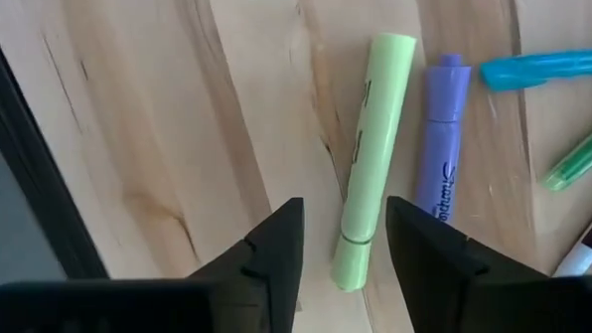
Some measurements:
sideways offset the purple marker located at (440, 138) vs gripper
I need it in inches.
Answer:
right 1.7 in
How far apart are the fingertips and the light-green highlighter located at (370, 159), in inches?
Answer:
1.7 in
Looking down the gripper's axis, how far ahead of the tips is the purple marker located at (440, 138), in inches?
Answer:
1.6 in
